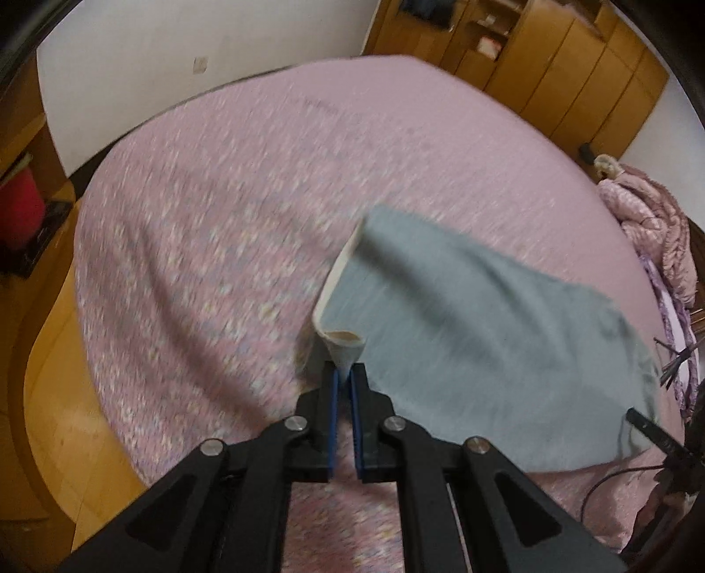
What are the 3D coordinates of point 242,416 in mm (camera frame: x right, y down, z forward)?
(-51, 60, 120)

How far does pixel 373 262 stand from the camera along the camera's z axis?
0.18 metres

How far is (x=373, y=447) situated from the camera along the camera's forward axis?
0.219ft

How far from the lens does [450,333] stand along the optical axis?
0.17 m

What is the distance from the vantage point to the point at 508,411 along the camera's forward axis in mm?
151

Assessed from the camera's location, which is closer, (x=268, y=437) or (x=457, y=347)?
(x=268, y=437)

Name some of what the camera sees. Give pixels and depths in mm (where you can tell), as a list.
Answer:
- cloth [484, 344]: 165 mm
- pink floral bed [220, 220]

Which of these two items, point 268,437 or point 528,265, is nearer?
point 268,437

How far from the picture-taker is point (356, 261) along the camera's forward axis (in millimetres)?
181

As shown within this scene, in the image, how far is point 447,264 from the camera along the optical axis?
0.610ft

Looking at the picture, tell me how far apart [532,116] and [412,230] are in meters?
2.95

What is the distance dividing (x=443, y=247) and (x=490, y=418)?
129 mm

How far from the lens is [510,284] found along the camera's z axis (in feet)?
0.63

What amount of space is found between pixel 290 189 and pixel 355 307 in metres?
0.11

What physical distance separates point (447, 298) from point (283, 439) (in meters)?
0.14

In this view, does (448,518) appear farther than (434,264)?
No

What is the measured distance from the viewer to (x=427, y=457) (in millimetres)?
57

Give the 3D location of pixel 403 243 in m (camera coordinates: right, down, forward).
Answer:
(0.043, -0.038, 0.186)
